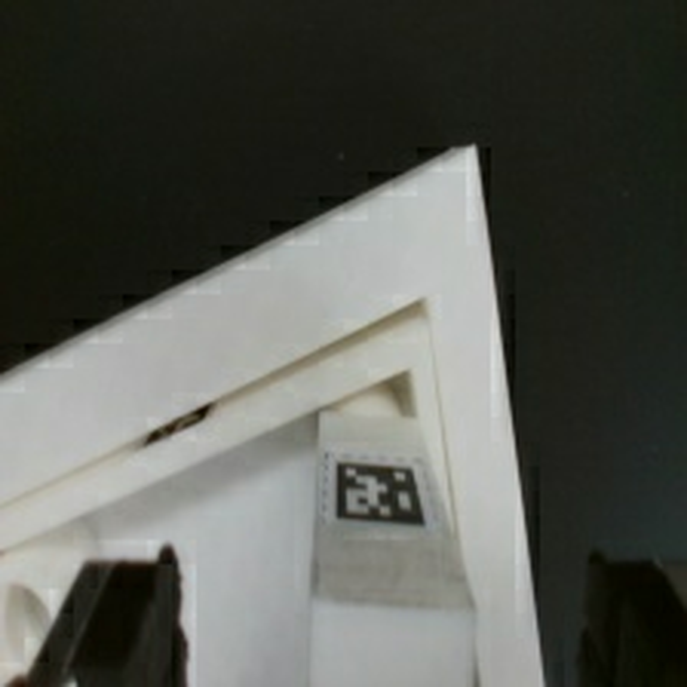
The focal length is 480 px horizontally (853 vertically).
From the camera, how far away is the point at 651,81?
16.8 cm

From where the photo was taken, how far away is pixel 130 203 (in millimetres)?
168

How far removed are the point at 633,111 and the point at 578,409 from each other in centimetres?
6.2

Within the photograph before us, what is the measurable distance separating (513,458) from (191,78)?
12.7cm

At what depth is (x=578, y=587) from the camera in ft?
0.61

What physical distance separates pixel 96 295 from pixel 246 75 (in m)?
0.07

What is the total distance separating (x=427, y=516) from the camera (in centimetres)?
10.8

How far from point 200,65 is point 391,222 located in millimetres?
73

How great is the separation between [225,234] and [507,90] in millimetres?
102

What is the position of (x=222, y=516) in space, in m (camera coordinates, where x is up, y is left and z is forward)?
(-0.037, 0.046, 0.178)

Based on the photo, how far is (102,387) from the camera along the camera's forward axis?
14.7 centimetres

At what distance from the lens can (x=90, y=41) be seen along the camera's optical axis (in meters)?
0.16

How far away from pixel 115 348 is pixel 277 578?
2.94 inches

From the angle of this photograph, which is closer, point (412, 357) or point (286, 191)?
point (412, 357)

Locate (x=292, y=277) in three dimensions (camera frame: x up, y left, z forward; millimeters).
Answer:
(10, 17, 144)

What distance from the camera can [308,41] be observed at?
164 mm

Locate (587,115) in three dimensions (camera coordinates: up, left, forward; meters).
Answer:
(0.044, -0.083, 0.169)

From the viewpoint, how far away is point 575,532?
18.4cm

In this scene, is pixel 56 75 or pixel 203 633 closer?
pixel 56 75

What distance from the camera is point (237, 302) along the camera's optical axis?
0.14 meters

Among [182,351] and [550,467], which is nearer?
[182,351]
